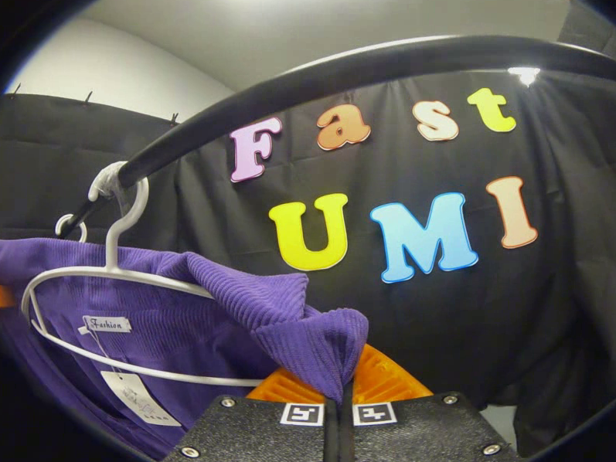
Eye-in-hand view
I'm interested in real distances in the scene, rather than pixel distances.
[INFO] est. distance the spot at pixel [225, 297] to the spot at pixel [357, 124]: 106.5 cm
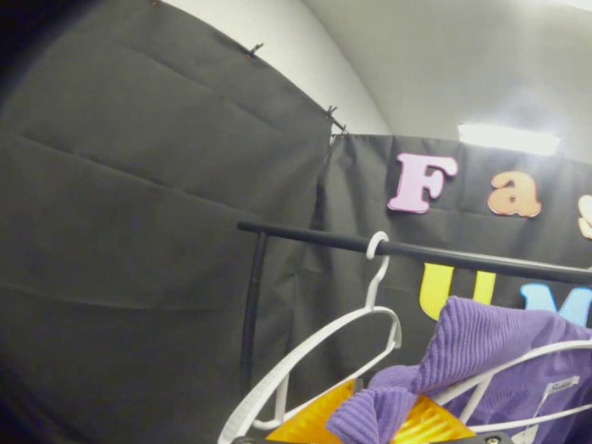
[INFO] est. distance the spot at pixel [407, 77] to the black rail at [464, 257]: 267.7 cm
